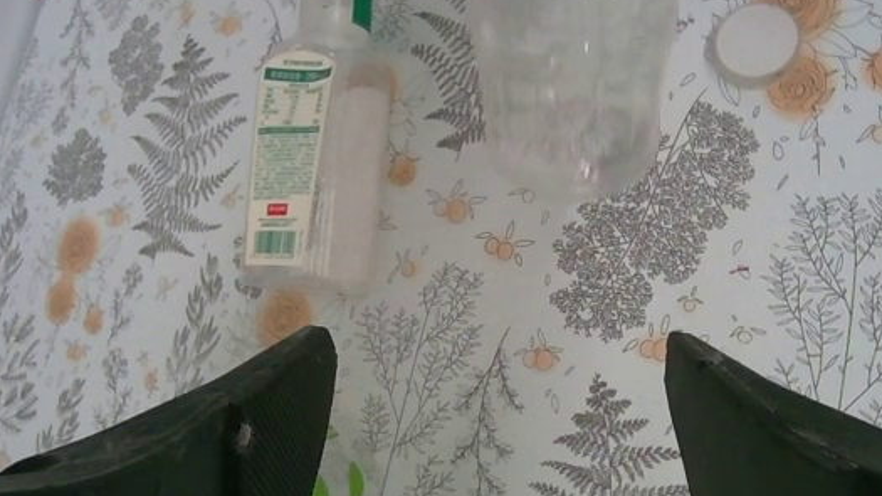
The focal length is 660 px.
- Along the gripper's pointing axis, does a displacement of 520 millimetres bring the fingertips beyond the plane level with the labelled bottle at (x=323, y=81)?
- Yes.
- which way does the labelled bottle need to move to get to the white cap at (x=753, y=47)? left or right?
- Right.
- Would going 400 millimetres forward take the gripper's fingertips beyond the white cap at (x=753, y=47)?
- Yes.
